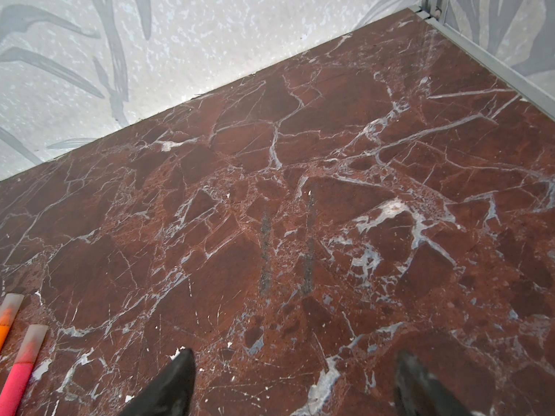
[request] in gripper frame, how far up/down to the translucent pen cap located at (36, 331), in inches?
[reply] down: 5.1 in
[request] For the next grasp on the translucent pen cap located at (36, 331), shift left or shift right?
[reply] left
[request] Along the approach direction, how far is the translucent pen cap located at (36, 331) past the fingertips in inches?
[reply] 5.0 in
